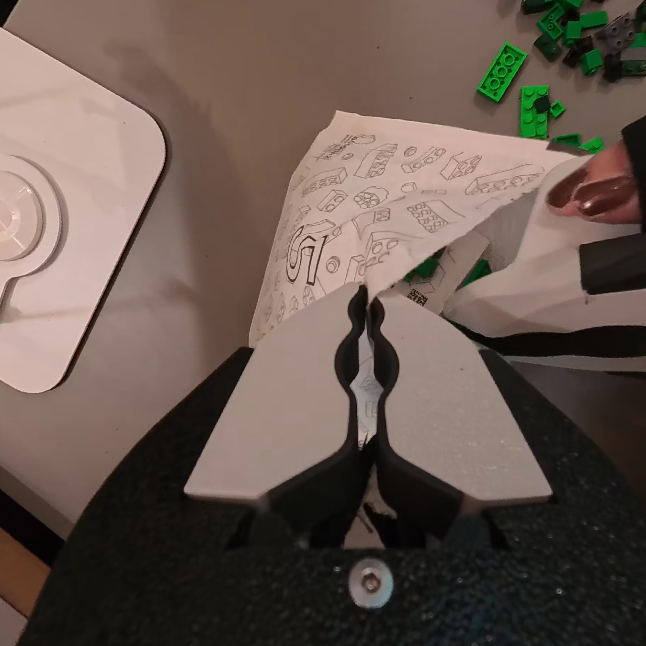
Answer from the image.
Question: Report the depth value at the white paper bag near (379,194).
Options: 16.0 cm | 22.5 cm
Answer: 16.0 cm

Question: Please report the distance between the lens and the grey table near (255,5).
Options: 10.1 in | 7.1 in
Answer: 10.1 in

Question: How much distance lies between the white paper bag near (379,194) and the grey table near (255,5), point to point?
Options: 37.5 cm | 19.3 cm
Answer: 19.3 cm

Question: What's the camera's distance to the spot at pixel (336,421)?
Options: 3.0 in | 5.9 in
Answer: 3.0 in

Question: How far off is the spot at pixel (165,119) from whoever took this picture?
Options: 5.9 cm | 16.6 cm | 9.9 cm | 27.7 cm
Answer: 27.7 cm

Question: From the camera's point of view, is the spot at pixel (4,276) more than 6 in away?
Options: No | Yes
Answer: Yes

